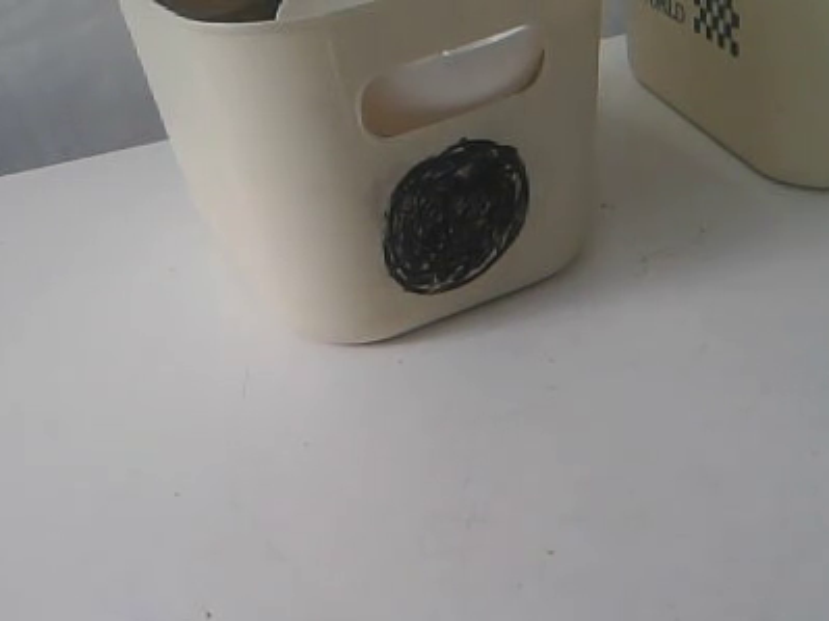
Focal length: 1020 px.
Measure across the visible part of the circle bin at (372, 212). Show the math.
Actual size ≈ 19.2 cm
Edge pixels: (183, 171), (593, 171)
Size in pixels = 593 − 183 = 410 px
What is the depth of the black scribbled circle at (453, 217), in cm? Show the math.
Actual size ≈ 6.7 cm
Edge pixels: (385, 255), (527, 177)
Size in pixels = √((527 − 385)² + (255 − 177)²) = 162 px
Depth = focal length × actual size ÷ size in pixels = 1020 × 6.7 ÷ 162 = 42.2 cm
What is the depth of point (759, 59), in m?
0.47
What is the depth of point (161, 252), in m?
0.56
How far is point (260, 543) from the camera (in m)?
0.36
